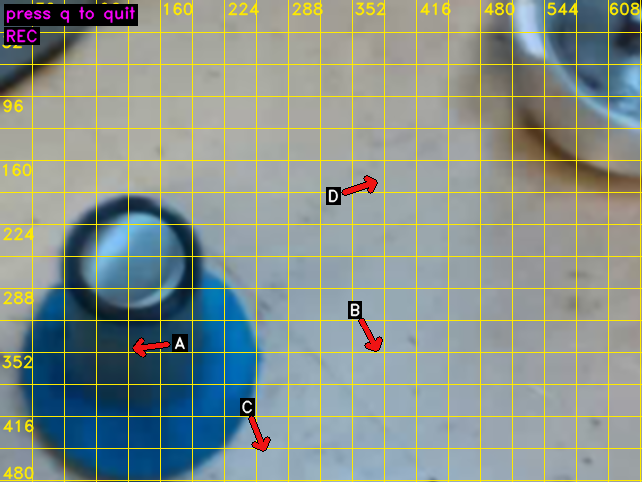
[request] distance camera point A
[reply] 22.7 cm
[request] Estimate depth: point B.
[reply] 29.4 cm
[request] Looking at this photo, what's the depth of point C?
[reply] 28.2 cm
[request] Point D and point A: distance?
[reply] 10.0 cm
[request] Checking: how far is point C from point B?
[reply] 3.5 cm
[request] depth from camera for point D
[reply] 31.0 cm
